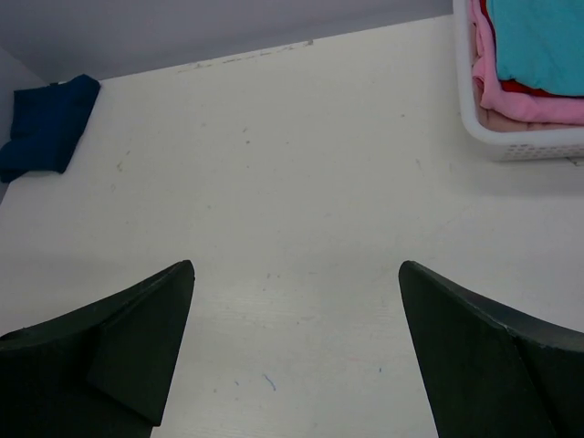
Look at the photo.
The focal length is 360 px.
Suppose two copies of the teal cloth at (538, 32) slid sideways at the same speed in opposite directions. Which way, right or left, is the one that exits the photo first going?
right

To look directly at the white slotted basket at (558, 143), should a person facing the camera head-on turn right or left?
left

